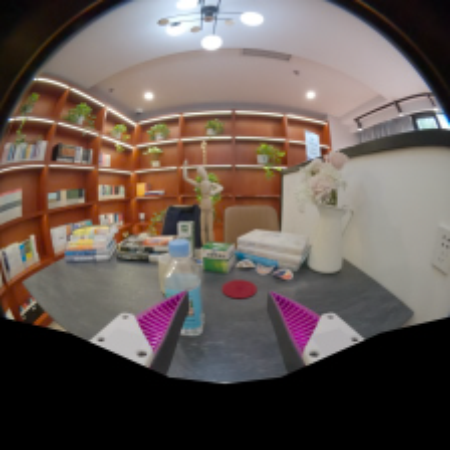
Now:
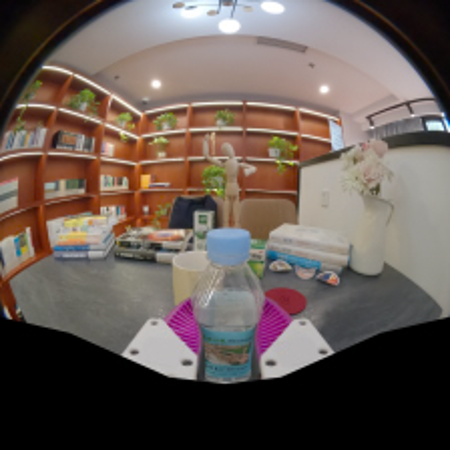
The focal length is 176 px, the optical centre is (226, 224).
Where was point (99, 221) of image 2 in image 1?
[103, 230]
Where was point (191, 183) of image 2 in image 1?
[184, 191]
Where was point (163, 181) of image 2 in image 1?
[158, 189]
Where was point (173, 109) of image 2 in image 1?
[166, 119]
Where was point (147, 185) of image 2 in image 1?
[143, 193]
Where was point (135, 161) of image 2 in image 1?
[131, 171]
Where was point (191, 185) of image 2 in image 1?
[185, 192]
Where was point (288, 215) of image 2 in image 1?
[270, 221]
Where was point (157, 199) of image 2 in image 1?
[152, 207]
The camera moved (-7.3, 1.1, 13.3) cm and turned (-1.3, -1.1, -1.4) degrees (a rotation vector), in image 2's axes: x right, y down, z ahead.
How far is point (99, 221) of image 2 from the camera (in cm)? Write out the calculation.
Same point in image 1: (103, 230)
Lens distortion: too large to triangulate
Depth by eye ≈ 49.7 cm
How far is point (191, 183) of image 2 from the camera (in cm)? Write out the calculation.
Same point in image 1: (184, 191)
Lens distortion: small
Without the rotation = (184, 191) rotated by (1.3, 1.1, 1.4) degrees = (188, 186)
Parallax in x = 188 − 191 = -3 px, too small to triangulate
Depth by eye ≈ 258.0 cm
